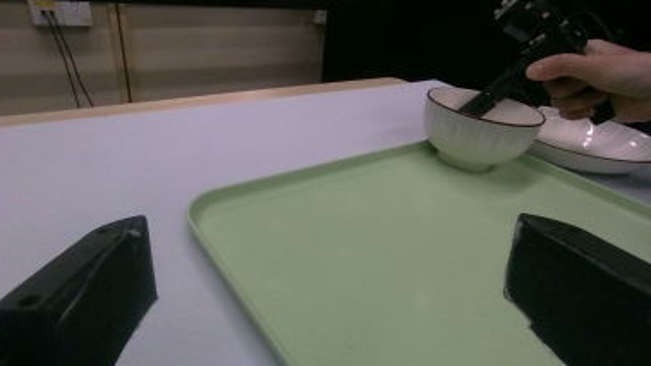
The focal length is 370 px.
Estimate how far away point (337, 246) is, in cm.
27.1
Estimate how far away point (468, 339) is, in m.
0.21
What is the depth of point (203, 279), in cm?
23.6
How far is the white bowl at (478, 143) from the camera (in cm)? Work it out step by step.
Real size ≈ 10.1 cm
Edges: (425, 119), (530, 145)
Size in pixels = √((530 − 425)² + (145 − 119)²) = 108 px
Depth = focal length × real size ÷ size in pixels = 370 × 10.1 ÷ 108 = 34.6 cm
